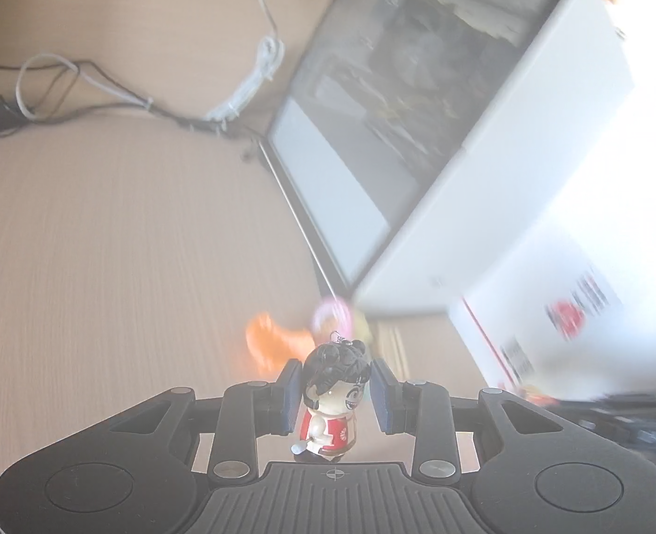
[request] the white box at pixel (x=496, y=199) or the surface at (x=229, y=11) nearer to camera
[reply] The white box at pixel (x=496, y=199)
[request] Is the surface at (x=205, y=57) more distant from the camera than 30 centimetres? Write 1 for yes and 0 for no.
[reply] 1
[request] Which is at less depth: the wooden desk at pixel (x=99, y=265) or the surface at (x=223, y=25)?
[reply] The wooden desk at pixel (x=99, y=265)
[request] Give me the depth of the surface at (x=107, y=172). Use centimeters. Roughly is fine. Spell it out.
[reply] Thirty-seven centimetres
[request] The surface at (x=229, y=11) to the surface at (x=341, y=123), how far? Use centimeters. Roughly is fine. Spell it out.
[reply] Thirty-one centimetres
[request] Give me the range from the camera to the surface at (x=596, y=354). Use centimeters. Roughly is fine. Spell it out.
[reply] Thirty centimetres
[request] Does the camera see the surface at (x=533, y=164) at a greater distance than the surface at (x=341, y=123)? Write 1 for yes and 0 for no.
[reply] 0
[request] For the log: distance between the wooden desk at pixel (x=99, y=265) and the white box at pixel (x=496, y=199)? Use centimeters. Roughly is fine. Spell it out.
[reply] Forty centimetres
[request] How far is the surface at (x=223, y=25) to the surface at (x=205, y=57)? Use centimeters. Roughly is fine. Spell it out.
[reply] Six centimetres
